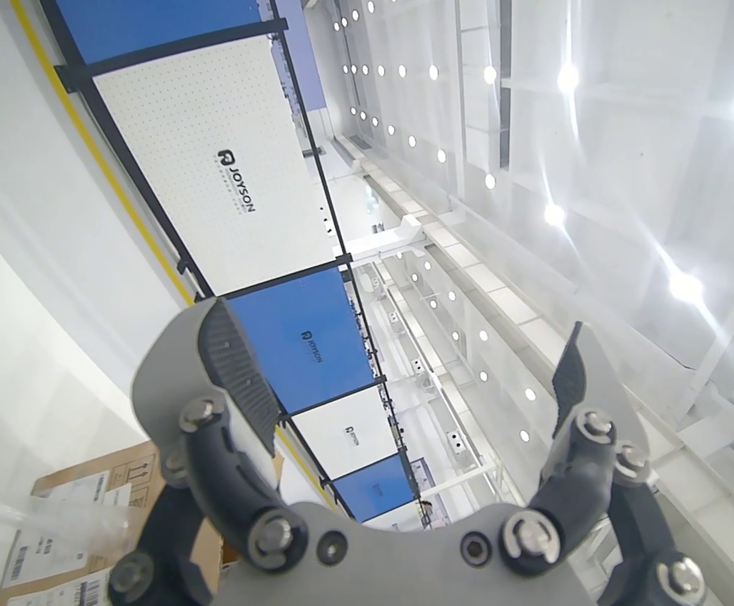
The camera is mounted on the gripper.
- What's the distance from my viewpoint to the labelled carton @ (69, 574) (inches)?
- approx. 12.1 inches
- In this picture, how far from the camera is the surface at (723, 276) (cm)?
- approx. 570.1 centimetres
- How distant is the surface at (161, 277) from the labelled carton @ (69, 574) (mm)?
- approx. 2238 millimetres
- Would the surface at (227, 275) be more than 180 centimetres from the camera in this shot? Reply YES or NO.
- YES
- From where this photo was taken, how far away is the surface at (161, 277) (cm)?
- approx. 225.6 centimetres
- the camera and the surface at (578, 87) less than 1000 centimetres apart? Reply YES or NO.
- YES
